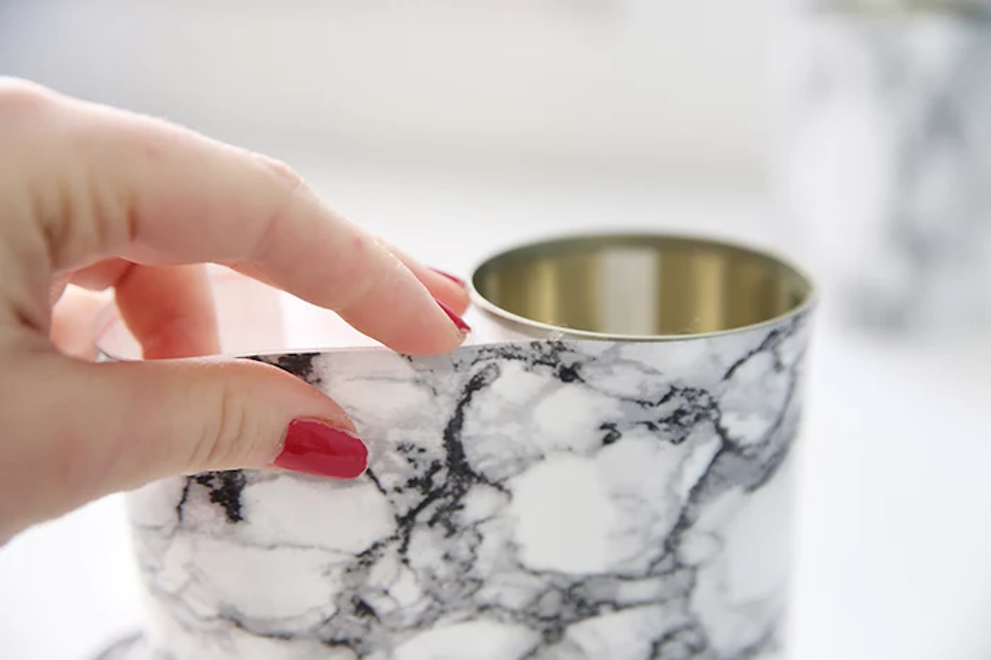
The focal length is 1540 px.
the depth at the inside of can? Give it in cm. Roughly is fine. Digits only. 31
